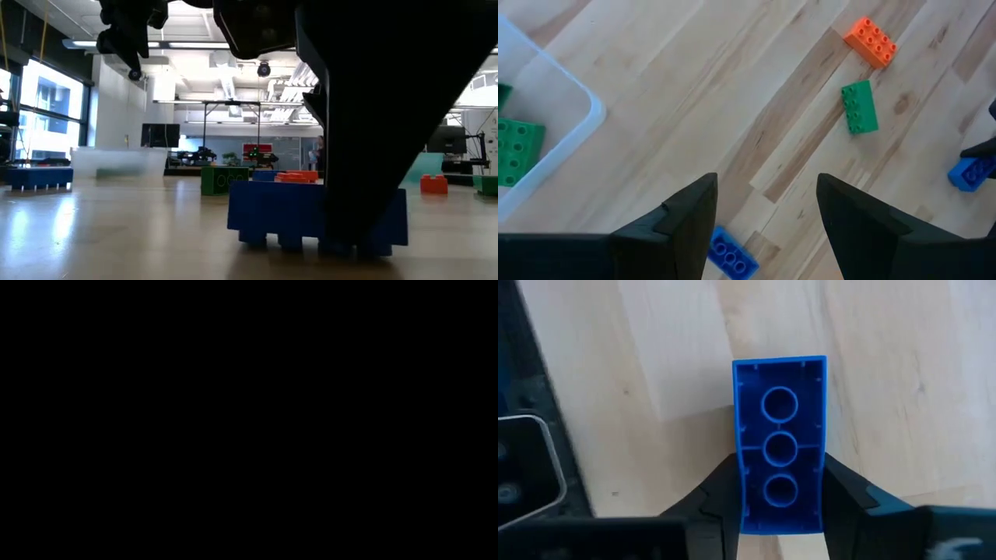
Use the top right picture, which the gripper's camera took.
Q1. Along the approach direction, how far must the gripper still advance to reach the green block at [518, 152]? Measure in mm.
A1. 123 mm

